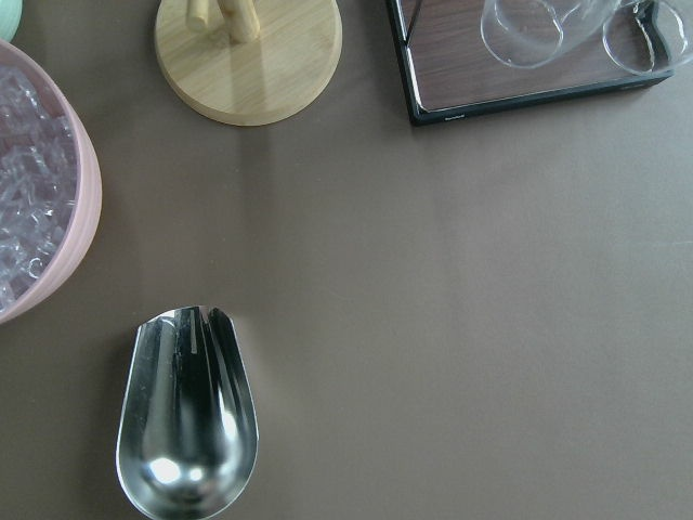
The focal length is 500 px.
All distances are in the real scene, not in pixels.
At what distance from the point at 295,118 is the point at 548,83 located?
21.1 centimetres

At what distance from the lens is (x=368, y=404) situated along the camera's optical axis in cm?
39.0

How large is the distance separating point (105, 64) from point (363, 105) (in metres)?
0.217

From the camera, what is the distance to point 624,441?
1.281 feet

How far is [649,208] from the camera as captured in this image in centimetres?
41.0

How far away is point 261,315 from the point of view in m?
0.395

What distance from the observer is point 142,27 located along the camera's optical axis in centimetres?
41.9

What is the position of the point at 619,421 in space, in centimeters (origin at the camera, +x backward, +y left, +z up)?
(-39.2, -21.3, -12.8)

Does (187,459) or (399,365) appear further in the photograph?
(399,365)

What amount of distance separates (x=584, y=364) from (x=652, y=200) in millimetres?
147

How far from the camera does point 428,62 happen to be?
414 mm

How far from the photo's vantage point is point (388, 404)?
39.0cm

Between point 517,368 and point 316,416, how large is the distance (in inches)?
6.36

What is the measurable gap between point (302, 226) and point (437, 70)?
0.171 m

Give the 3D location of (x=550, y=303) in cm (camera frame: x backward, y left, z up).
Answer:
(-40.1, -16.2, -3.6)

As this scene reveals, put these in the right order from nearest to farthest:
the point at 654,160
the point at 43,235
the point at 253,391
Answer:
the point at 43,235
the point at 253,391
the point at 654,160

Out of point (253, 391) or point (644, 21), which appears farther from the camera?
point (644, 21)

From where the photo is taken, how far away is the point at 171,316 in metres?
0.384

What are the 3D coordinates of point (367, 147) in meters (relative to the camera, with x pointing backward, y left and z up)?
(-0.411, -0.016, 0.091)

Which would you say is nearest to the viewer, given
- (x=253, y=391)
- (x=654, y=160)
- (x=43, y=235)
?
(x=43, y=235)

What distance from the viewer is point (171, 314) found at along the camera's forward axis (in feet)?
1.264

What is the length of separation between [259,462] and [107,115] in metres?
0.303
